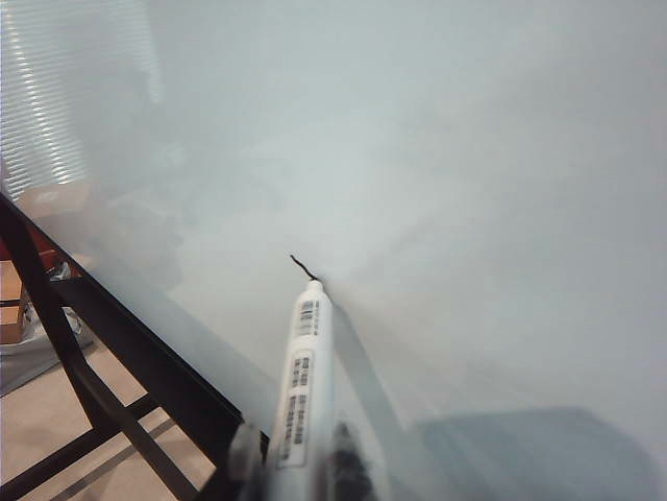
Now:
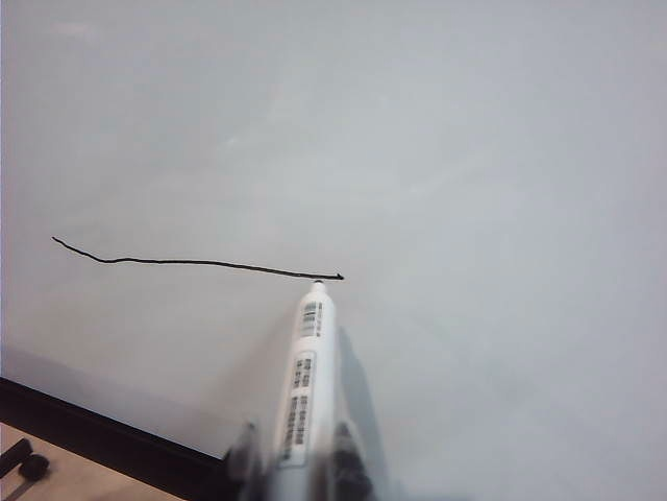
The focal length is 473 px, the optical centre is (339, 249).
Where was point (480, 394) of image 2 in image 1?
out of view
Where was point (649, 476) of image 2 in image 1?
out of view
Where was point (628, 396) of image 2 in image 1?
out of view
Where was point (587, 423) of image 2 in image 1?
out of view
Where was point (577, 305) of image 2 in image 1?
out of view
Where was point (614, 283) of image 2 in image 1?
out of view
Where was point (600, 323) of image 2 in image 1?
out of view
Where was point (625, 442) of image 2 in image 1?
out of view
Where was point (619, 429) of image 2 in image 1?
out of view
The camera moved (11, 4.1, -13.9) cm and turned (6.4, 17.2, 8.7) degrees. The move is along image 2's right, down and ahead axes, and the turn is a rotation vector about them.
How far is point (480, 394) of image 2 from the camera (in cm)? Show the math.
Same point in image 1: out of view, so can't triangulate
Depth ~ 24.3 cm
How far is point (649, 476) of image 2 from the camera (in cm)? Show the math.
Same point in image 1: out of view, so can't triangulate
Depth ~ 22.1 cm
